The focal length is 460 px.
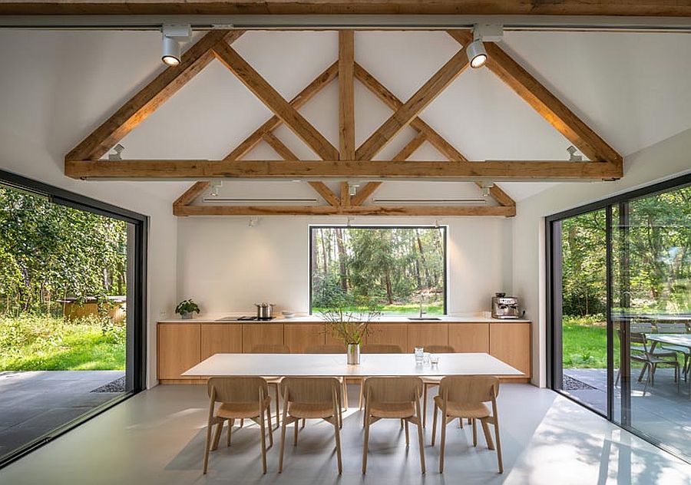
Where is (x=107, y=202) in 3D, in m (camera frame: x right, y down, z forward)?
(-2.64, -0.44, 5.14)

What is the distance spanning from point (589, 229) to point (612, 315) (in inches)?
42.1

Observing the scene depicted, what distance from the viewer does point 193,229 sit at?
720cm

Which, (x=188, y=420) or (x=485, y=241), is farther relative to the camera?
(x=485, y=241)

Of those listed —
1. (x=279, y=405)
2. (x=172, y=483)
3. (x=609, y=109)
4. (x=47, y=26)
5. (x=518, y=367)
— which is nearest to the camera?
(x=47, y=26)

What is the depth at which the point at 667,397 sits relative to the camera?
4012 mm

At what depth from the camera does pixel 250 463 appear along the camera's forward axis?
371cm

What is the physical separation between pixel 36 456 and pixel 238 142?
4249 mm

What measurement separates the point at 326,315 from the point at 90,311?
10.6ft

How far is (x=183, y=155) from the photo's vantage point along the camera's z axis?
5.76 metres

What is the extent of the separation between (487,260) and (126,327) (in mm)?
5285

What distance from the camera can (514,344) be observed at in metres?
6.46

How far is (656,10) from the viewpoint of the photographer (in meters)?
2.20

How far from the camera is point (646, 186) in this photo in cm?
423

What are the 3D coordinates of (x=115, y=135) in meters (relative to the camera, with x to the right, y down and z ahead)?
(-2.21, -1.03, 4.44)

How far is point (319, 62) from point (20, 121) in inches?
128

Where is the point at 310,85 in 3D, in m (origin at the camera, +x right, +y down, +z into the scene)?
(-0.45, -2.03, 5.97)

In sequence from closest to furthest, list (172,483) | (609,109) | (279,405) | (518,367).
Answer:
(172,483), (609,109), (279,405), (518,367)

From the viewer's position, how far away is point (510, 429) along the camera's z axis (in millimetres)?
4520

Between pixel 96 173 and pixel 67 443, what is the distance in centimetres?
249

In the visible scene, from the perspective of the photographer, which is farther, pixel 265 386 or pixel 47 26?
pixel 265 386

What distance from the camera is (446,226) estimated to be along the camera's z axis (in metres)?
7.33

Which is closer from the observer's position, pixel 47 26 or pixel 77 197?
pixel 47 26
